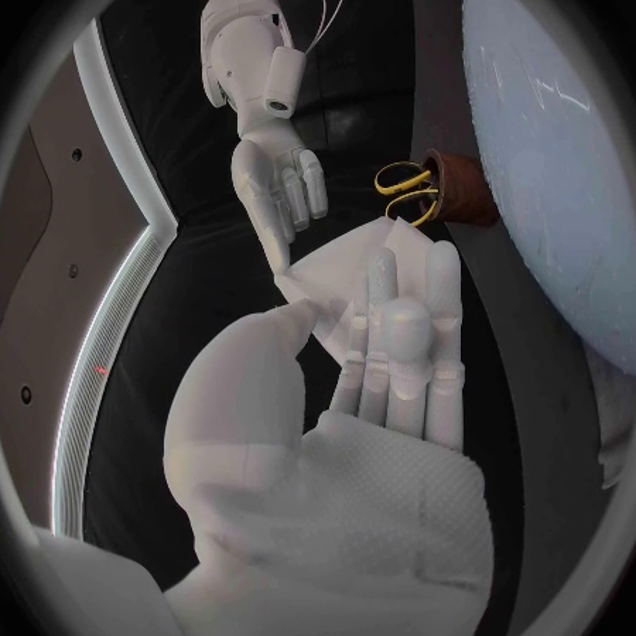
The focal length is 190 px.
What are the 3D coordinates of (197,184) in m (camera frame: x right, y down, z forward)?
(-0.818, -0.733, 1.028)

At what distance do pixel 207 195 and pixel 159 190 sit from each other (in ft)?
1.273

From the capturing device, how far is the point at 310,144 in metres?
0.916

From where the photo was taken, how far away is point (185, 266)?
0.983 m

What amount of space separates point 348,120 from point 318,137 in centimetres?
18.1

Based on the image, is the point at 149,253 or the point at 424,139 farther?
the point at 149,253

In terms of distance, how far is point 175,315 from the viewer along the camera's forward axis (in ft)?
2.685

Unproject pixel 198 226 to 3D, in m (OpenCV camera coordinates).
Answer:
(-0.857, -0.530, 1.160)

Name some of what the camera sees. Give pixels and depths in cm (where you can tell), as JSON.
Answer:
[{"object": "scissors", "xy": [413, 181]}, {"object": "face mask", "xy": [355, 274]}, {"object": "cup", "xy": [457, 190], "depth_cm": 18.6}]

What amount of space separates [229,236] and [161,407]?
0.803 meters

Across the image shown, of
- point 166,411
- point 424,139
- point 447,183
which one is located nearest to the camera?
point 447,183

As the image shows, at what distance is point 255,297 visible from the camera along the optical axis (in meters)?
0.768

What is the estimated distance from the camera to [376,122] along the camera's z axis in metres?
0.777

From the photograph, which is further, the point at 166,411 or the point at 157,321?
the point at 157,321

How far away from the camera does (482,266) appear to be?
24.5 centimetres

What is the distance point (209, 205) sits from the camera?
1.148m

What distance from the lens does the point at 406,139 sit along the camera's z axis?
0.816m

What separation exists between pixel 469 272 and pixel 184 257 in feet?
4.531
